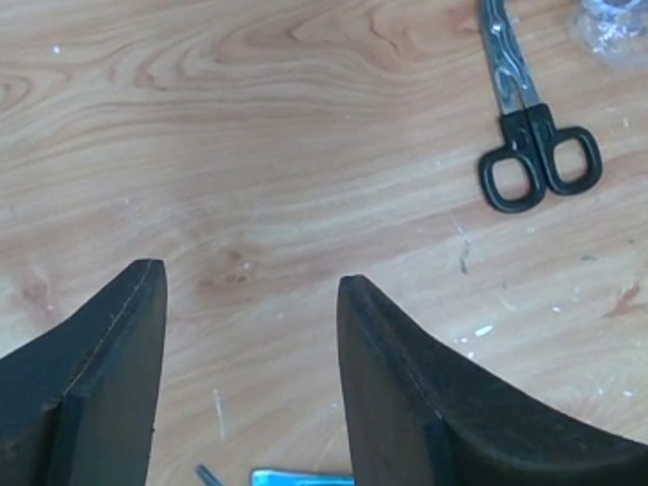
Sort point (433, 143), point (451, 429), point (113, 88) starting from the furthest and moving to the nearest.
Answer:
point (433, 143) → point (113, 88) → point (451, 429)

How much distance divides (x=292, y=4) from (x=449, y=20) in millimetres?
79

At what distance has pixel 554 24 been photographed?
391 mm

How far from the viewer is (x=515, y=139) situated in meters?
0.383

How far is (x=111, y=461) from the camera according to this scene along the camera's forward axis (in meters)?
0.096

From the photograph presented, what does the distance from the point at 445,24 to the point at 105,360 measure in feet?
1.062

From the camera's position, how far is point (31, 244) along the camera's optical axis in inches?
13.47

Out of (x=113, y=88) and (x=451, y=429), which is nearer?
(x=451, y=429)

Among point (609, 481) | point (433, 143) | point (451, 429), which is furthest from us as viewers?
point (433, 143)

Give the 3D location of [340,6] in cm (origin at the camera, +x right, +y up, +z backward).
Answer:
(0.8, 11.6, -37.1)

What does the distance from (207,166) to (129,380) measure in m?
0.260

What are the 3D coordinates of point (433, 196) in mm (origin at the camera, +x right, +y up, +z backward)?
(52, 23, -379)

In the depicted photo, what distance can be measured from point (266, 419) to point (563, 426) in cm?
29.5

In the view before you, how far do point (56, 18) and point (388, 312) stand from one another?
0.940 feet

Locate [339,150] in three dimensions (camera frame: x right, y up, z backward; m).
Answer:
(0.006, 0.045, -0.370)

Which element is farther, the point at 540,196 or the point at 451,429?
the point at 540,196

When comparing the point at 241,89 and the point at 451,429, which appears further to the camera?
the point at 241,89

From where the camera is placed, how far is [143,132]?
1.155 ft

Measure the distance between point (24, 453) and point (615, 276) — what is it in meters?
0.374

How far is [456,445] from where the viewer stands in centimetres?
7.0

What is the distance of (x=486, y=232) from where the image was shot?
38.4cm

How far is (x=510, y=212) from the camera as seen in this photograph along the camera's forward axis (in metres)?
0.383

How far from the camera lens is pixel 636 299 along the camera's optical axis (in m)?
0.398
